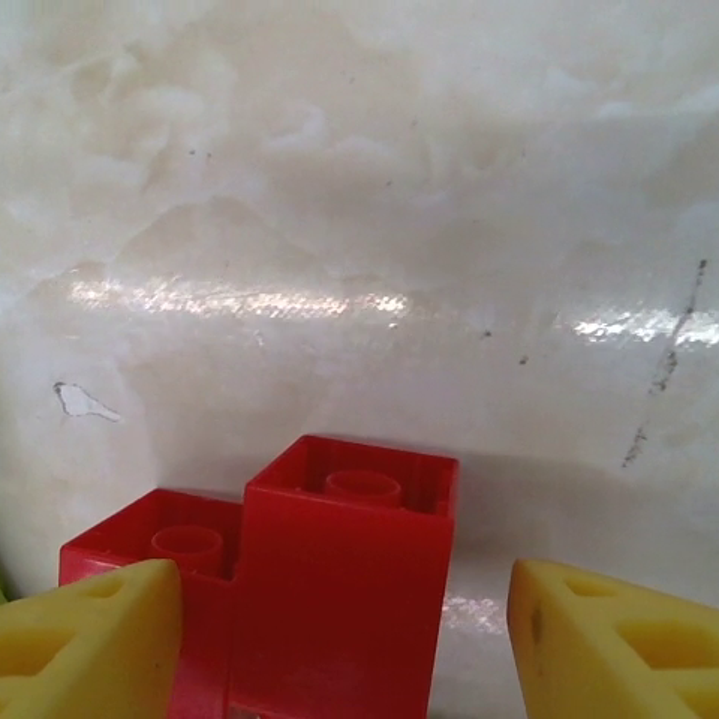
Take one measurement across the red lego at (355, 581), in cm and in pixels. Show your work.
True span ≈ 3.1 cm
Edge pixels: (238, 572), (444, 589)
Span in pixels = √((444 − 238)² + (589 − 572)²) = 207 px
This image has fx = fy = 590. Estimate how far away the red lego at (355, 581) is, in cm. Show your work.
Depth = focal length × true span ÷ span in pixels = 590 × 3.1 ÷ 207 = 8.8 cm
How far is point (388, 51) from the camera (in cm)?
10.6
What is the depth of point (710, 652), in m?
0.067
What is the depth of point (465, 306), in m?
0.109
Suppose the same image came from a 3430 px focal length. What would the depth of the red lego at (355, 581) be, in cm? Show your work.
Depth = focal length × true span ÷ span in pixels = 3430 × 3.1 ÷ 207 = 51.4 cm
